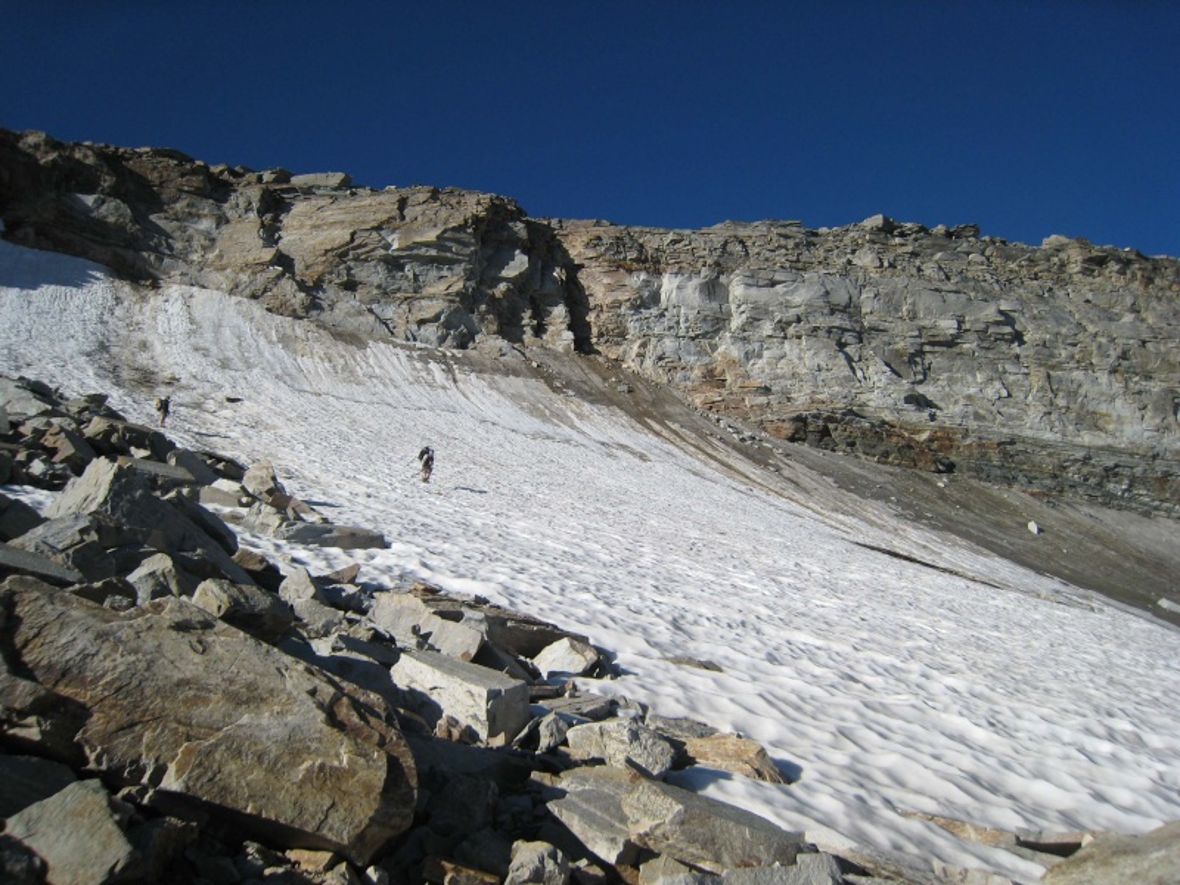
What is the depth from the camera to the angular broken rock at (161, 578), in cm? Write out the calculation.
Edges: (125, 579), (197, 579)
Physical span parallel to the image plane ≈ 38.0 cm
Apparent span = 197 - 125 = 72 px
Focal length ≈ 770 px
Depth = focal length * physical span / apparent span = 770 * 38.0 / 72 = 406.4 cm
